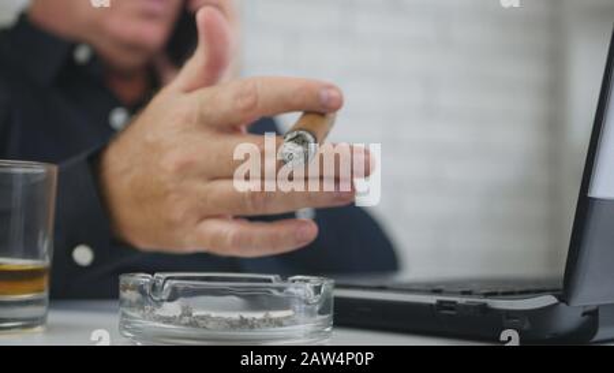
The lit cigar @ <306, 138> is at a depth of 67cm.
The nearer to the camera, of the spot at <72, 175> and the glass ashtray @ <224, 309>, is the glass ashtray @ <224, 309>.
Checking the spot at <246, 304> against the spot at <227, 239>, the one with less depth is the spot at <246, 304>.
In this image, the depth of the spot at <236, 88> is roughly 73cm.
Between the glass ashtray @ <224, 309> and the lit cigar @ <306, 138>, the distance is 12cm.
